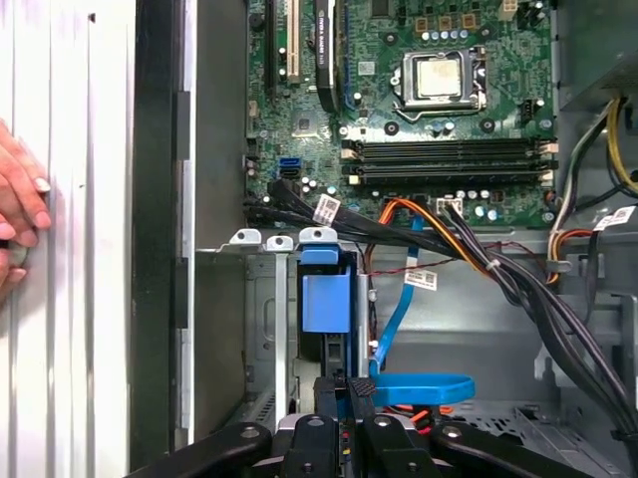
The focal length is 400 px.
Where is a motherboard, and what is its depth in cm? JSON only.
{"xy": [417, 100], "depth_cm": 31.5}
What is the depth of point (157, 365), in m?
0.172
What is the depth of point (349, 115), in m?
0.326
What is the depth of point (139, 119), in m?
0.177
